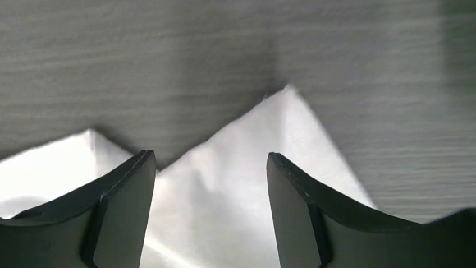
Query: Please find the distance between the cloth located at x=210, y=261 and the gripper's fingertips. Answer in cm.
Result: approx. 9.8 cm
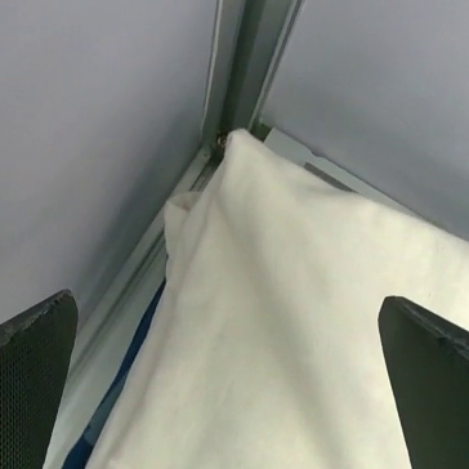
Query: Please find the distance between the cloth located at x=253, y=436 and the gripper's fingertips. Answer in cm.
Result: approx. 10.0 cm
